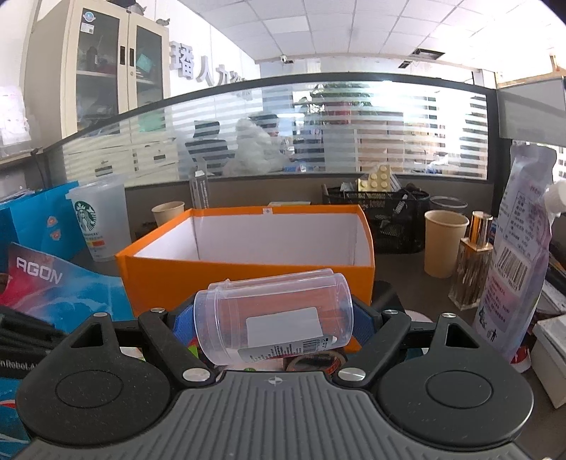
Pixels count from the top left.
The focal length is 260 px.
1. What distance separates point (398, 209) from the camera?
about 0.434 m
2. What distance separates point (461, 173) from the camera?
about 0.467 m
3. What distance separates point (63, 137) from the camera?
about 0.733 m
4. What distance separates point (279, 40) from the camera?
about 3.285 m
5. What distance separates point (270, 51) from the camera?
about 3.775 m
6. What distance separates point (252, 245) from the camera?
about 0.445 m
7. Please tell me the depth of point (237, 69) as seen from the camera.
about 3.444 m
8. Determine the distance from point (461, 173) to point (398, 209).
about 0.220 m
